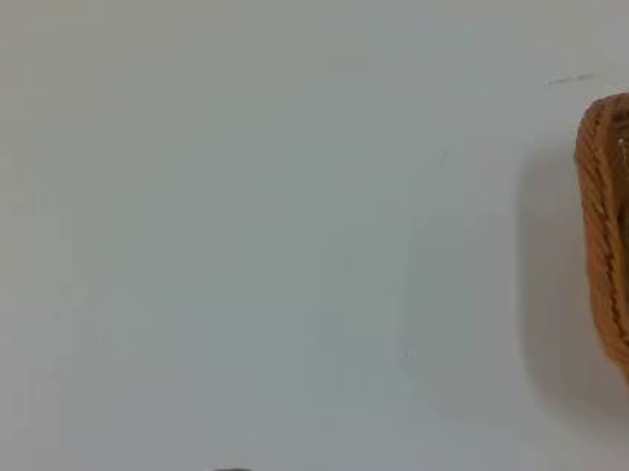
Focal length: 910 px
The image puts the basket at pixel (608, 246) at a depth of 46cm.
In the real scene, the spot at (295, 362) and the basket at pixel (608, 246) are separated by 17cm, point to point.
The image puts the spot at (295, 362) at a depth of 48cm.
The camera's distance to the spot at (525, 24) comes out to 69cm.
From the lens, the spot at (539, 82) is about 64cm away.
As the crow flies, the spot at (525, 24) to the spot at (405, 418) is 35cm.
